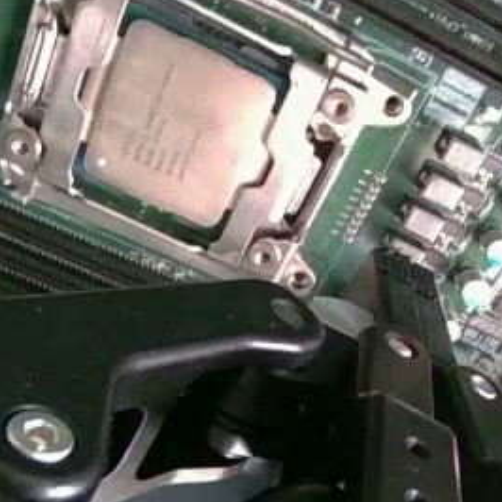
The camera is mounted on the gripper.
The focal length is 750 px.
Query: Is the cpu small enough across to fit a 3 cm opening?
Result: No
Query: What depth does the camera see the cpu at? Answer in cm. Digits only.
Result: 18.7
